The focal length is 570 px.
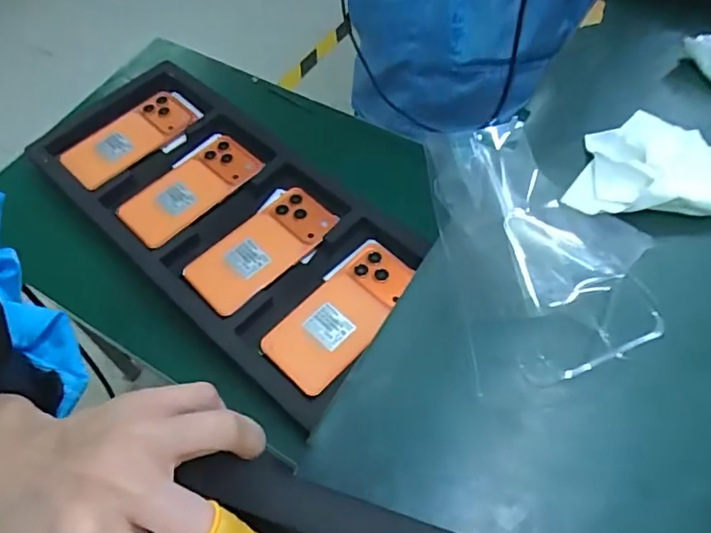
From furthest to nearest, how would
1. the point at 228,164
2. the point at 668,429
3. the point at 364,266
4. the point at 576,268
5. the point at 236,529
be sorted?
the point at 228,164, the point at 364,266, the point at 576,268, the point at 668,429, the point at 236,529

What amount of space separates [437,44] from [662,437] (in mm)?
550

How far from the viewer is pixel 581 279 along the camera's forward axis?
1.058ft

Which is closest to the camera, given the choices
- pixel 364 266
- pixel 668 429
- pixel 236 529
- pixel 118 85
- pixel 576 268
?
pixel 236 529

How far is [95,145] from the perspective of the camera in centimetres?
63.9

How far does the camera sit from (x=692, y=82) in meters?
0.402

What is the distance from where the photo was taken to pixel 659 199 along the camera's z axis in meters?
0.332

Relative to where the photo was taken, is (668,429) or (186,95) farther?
(186,95)

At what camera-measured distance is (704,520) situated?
10.68 inches

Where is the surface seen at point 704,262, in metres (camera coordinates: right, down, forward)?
(0.191, -0.003, 0.331)

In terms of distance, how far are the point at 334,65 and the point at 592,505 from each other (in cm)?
129.8

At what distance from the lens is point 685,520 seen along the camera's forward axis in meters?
0.272

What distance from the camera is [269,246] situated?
23.08 inches

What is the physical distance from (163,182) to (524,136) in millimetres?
415

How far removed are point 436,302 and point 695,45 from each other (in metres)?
0.266

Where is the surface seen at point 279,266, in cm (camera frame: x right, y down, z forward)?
(-7.8, 0.0, 57.4)

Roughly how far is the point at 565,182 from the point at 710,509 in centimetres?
18.3

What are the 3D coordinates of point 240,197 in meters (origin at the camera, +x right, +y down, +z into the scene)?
(-0.130, -0.078, 0.622)

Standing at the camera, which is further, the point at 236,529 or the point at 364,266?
the point at 364,266

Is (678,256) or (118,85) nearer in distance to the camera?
(678,256)

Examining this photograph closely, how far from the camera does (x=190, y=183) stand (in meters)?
0.626

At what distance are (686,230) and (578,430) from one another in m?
0.140

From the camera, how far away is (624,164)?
1.128 feet
